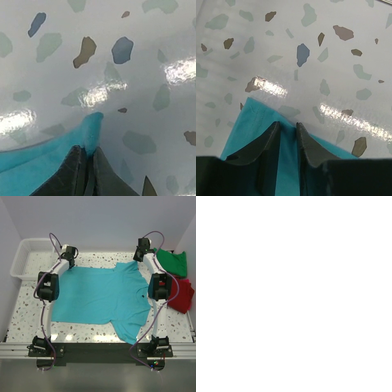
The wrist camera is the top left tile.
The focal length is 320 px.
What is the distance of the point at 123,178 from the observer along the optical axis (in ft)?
0.642

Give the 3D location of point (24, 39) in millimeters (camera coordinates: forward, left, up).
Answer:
(198, 45, 35)

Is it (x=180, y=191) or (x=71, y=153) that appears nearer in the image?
(x=71, y=153)

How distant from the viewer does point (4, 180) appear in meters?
0.203

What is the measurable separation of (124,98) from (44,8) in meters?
0.072

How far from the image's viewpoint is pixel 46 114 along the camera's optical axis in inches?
7.83

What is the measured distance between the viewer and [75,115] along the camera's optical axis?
0.197 meters

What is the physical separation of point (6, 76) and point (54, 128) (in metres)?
0.044

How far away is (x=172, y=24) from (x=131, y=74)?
0.036 metres

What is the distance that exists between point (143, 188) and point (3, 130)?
0.310 feet

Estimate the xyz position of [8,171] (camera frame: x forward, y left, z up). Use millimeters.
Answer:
(202, 57, -47)

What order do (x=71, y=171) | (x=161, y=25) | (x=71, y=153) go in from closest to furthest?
(x=71, y=171), (x=71, y=153), (x=161, y=25)

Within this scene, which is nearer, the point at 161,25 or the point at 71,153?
the point at 71,153

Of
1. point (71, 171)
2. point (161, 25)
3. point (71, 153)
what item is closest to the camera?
point (71, 171)

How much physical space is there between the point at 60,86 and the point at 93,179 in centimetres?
10.3

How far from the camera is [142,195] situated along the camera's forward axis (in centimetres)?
19.5

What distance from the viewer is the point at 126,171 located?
195 mm

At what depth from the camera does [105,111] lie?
194 mm

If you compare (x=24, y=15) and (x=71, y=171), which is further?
(x=24, y=15)

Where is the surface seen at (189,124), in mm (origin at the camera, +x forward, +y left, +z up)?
(189, -53, -15)

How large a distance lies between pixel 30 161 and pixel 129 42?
0.309 ft

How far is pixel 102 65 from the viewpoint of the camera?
0.193m

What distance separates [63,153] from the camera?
19.5 centimetres
